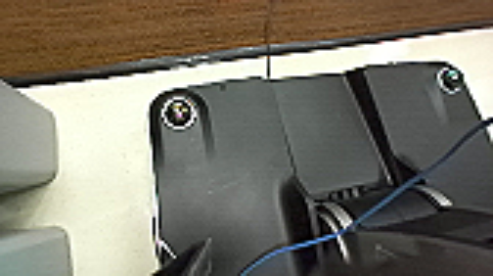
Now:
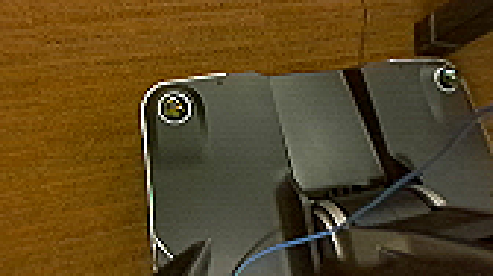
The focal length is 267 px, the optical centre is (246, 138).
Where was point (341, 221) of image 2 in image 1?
[347, 224]
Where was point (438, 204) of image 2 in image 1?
[444, 204]
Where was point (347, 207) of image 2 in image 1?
[353, 209]
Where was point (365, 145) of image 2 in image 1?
[369, 146]
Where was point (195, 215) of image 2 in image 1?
[200, 219]
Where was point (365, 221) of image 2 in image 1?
[371, 224]
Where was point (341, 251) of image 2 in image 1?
[347, 253]
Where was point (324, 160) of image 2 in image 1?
[328, 162]
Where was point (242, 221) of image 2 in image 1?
[247, 224]
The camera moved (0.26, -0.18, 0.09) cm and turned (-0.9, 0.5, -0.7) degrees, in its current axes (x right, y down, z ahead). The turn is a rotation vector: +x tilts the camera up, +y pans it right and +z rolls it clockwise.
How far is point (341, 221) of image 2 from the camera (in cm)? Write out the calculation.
Match in image 1: (347, 224)
Lens distortion: small
Without the rotation = (347, 224) rotated by (0.9, -0.5, 0.7) degrees = (343, 220)
Parallax in x = 343 - 341 = 2 px, too small to triangulate
Depth by eye ≈ 34.3 cm
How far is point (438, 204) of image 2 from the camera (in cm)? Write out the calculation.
Match in image 1: (444, 204)
Lens distortion: small
Without the rotation = (444, 204) rotated by (0.9, -0.5, 0.7) degrees = (439, 202)
Parallax in y = 202 - 204 = -2 px, too small to triangulate
Depth by eye ≈ 34.8 cm
